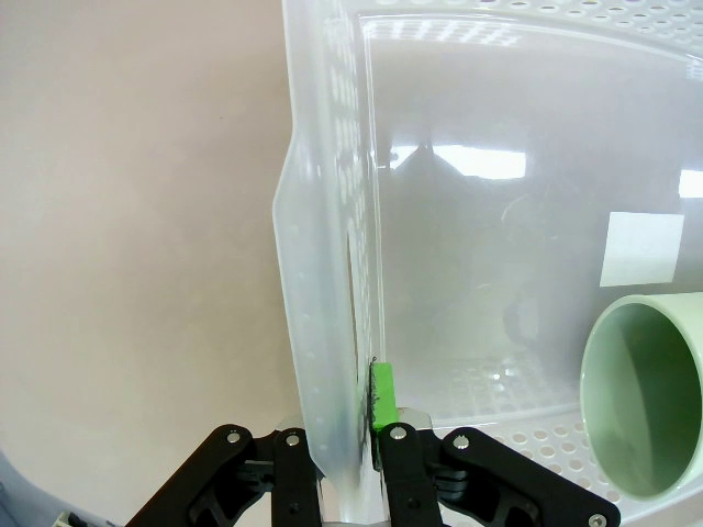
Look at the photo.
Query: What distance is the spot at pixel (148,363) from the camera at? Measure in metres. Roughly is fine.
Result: 0.21 metres
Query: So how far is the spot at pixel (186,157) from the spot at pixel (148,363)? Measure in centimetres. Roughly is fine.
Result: 12 centimetres
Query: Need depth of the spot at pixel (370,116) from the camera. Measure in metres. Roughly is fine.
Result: 0.15 metres
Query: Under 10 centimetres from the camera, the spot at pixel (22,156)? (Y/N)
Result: N
